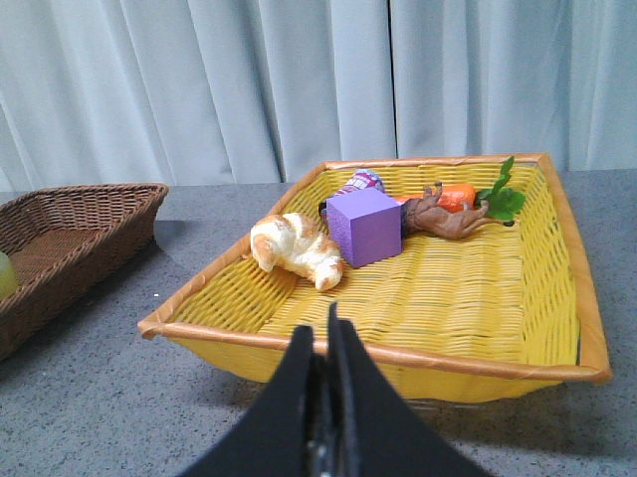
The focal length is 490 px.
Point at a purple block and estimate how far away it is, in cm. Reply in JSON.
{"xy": [363, 218], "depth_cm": 49.0}
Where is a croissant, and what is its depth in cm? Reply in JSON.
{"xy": [289, 240], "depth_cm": 46.6}
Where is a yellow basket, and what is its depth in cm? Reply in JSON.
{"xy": [485, 317], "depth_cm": 40.6}
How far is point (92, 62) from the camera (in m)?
0.824
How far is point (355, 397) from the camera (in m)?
0.080
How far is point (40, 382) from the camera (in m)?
0.425
